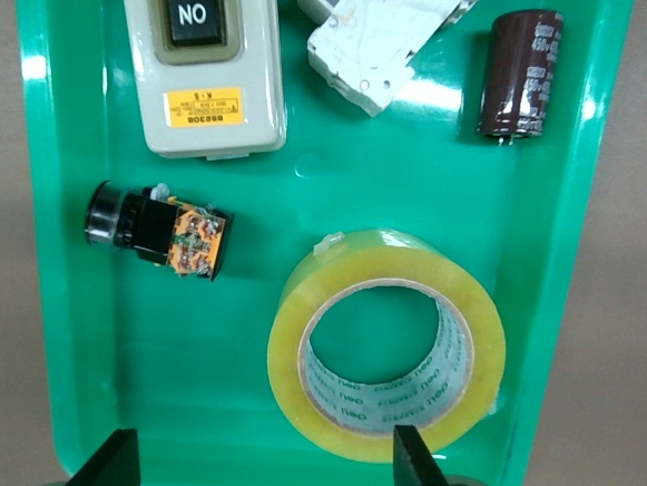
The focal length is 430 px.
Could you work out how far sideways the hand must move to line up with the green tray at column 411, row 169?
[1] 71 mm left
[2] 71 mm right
2
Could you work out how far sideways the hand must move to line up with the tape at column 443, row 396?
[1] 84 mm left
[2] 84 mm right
2
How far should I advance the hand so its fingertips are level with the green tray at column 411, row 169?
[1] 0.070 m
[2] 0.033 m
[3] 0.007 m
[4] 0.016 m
1
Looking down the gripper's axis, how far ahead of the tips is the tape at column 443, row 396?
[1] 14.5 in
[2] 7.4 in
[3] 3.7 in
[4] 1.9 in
4
